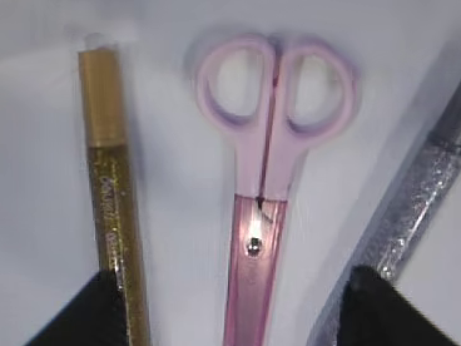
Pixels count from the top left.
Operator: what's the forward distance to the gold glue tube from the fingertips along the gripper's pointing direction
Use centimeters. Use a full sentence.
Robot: In the pointing direction, the distance still to close between the jaws and the gold glue tube is 9.0 cm.
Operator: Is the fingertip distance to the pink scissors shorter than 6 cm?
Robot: no
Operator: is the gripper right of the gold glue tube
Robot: yes
